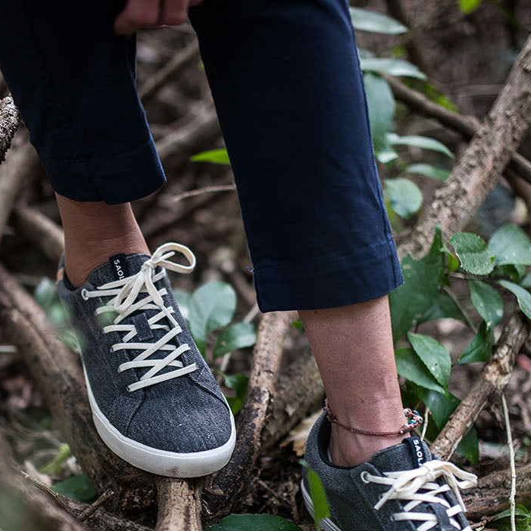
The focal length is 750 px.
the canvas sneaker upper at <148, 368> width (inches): 4.0
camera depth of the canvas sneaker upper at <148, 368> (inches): 25.3
